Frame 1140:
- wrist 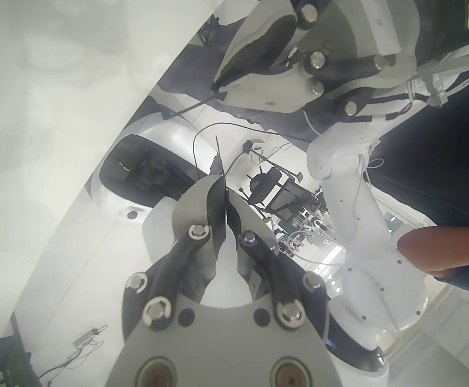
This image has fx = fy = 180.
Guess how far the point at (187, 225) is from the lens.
9.1 centimetres.

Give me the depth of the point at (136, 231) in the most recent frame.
144.0 centimetres.

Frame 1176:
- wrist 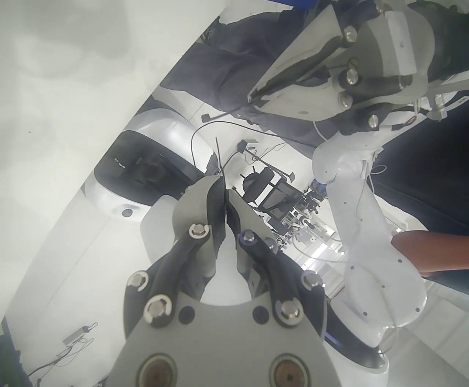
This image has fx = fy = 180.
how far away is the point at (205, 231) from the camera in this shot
8.6 centimetres.

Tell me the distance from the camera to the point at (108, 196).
75.6 centimetres.

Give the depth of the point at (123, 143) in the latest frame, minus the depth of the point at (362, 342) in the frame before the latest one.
47.9 centimetres.

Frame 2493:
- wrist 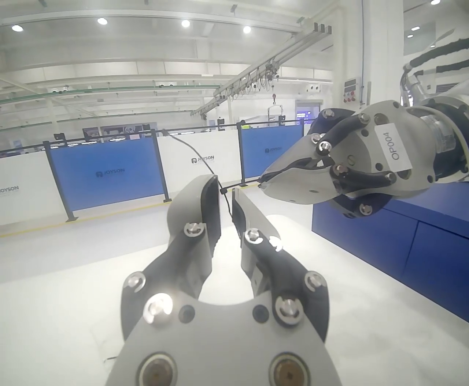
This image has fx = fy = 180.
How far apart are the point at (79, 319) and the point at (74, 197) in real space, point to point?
302.8 centimetres.

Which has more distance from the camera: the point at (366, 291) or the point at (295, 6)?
The point at (295, 6).

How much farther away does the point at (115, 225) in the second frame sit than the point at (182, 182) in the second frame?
35.0 centimetres.

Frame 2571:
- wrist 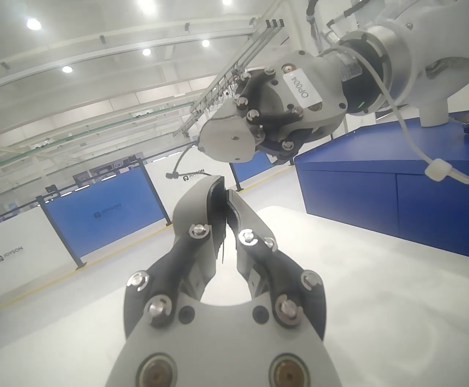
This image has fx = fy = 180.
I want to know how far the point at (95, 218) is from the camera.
260.5 centimetres.

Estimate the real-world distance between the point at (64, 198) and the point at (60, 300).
135.8 centimetres.

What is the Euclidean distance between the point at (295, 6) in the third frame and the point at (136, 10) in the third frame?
334.8 centimetres.

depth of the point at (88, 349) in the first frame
196.5 centimetres.

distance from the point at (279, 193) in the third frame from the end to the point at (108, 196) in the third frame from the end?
187.8 centimetres.

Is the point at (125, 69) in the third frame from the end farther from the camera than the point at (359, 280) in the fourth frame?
No.

